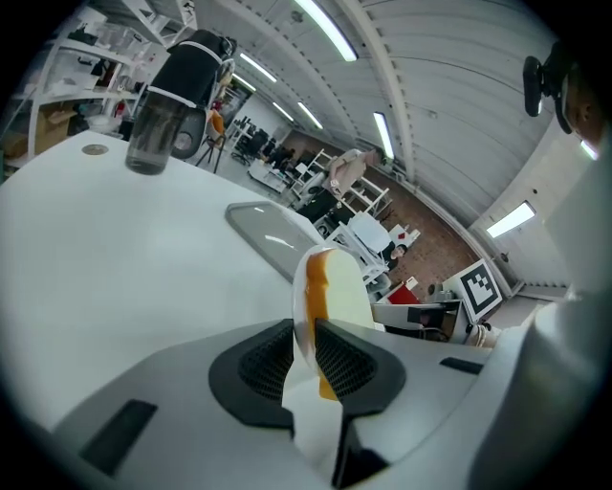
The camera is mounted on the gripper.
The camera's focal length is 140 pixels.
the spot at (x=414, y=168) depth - 2.84 m.
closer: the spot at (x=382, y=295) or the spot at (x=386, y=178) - The spot at (x=382, y=295).
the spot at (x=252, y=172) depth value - 3.23 m.
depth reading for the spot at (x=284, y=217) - 0.47 m.
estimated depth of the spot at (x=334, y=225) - 3.75 m.
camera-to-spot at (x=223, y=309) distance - 0.14 m.
